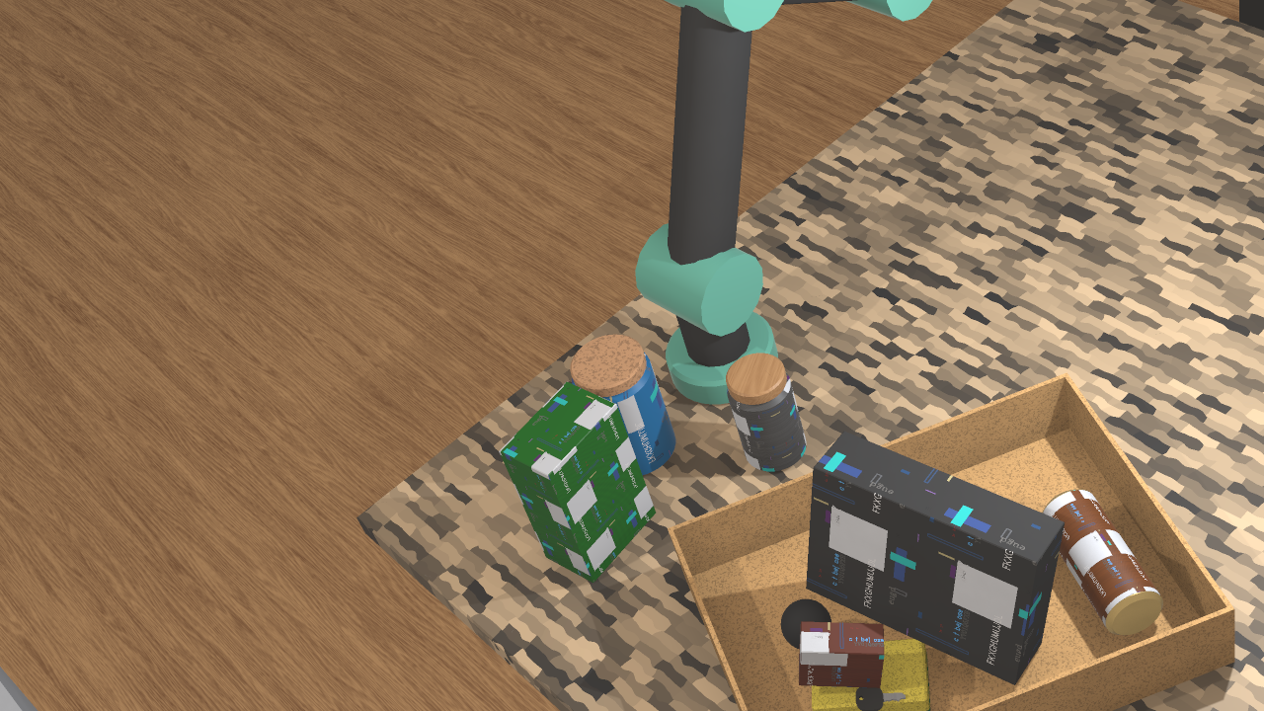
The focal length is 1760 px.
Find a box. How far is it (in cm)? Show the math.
Location: (579, 481)
Opposite edges: (523, 507), (635, 457)
Size in the image = sqrt((635 - 523)^2 + (507 - 457)^2) = 123 px
Real size: about 11.6 cm
Depth = focal length * real size / size in the image = 1760 * 11.6 / 123 = 166.0 cm
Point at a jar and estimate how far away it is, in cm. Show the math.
Location: (631, 392)
Opposite edges: (588, 341), (673, 451)
Size in the image = sqrt((673 - 588)^2 + (451 - 341)^2) = 139 px
Real size: about 14.5 cm
Depth = focal length * real size / size in the image = 1760 * 14.5 / 139 = 183.6 cm
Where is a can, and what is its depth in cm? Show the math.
Location: (1104, 564)
Opposite edges: (1076, 578), (1126, 545)
Size in the image = sqrt((1126 - 1076)^2 + (578 - 545)^2) = 60 px
Real size: about 5.1 cm
Depth = focal length * real size / size in the image = 1760 * 5.1 / 60 = 149.6 cm
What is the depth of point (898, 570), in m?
1.494
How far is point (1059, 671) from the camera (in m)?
1.508
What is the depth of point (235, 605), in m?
2.766
